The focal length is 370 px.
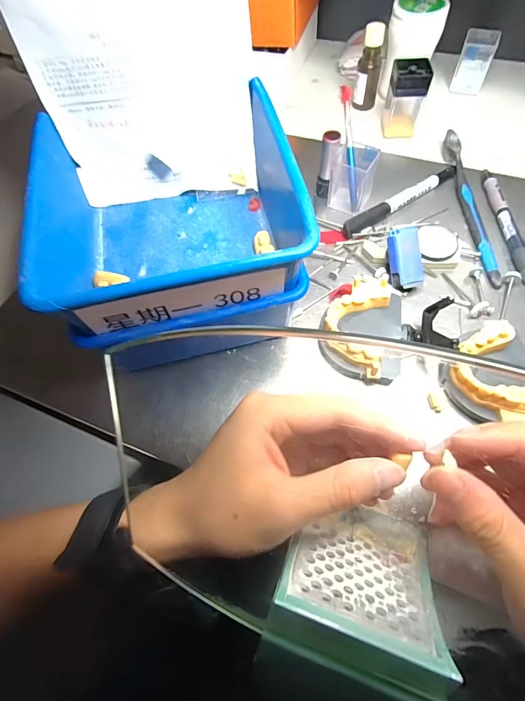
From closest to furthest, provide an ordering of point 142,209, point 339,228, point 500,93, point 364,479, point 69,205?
1. point 364,479
2. point 69,205
3. point 142,209
4. point 339,228
5. point 500,93

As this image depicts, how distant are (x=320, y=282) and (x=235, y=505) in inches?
8.02

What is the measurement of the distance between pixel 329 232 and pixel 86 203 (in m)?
0.207

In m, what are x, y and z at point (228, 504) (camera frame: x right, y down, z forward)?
(-0.016, 0.073, 0.176)

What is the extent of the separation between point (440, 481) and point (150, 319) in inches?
6.82

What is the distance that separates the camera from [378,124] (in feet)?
1.384

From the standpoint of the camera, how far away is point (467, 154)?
39.0cm

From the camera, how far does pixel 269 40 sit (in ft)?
1.358

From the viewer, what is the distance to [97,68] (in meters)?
0.256

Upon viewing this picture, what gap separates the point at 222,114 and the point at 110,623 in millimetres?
403

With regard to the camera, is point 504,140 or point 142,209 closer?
point 142,209

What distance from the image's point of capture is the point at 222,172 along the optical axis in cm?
30.0

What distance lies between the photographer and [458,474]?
0.539 feet

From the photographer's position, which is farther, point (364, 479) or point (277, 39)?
point (277, 39)

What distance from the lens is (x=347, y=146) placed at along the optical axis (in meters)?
0.326

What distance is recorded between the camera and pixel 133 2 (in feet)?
0.779

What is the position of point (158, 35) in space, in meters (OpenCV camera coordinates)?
(-0.070, -0.213, 0.250)

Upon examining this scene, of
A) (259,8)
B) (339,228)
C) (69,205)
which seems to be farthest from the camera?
(259,8)

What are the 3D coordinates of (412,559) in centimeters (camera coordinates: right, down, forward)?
(8.4, 11.8, 20.7)

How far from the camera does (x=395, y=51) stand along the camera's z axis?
1.298ft

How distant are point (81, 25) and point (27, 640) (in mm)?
397

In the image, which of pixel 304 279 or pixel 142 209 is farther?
pixel 142 209

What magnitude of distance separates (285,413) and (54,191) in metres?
0.219
